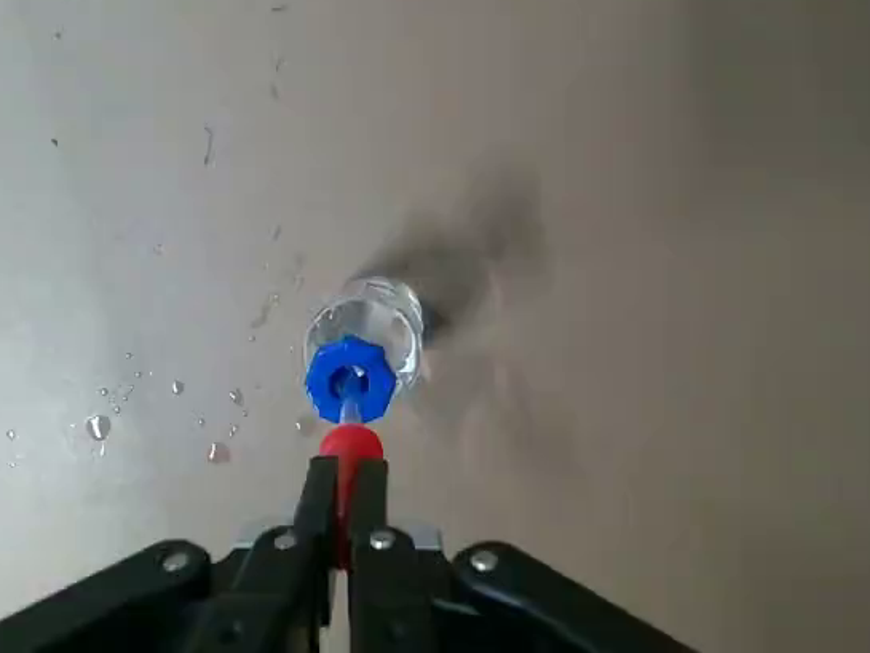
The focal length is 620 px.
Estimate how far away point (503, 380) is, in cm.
35.1
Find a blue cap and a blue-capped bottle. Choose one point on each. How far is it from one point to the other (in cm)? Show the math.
Blue cap: pixel (348, 369), depth ≈ 24.4 cm
Blue-capped bottle: pixel (363, 340), depth ≈ 26.0 cm
Gap across the image ≈ 1.1 cm
Depth gap = 26.0 − 24.4 = 1.6 cm
Straight-line distance = √(gap across the image² + depth gap²) = √(1.1² + 1.6²) = 1.9 cm
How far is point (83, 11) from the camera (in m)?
0.323
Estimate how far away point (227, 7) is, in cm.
31.9
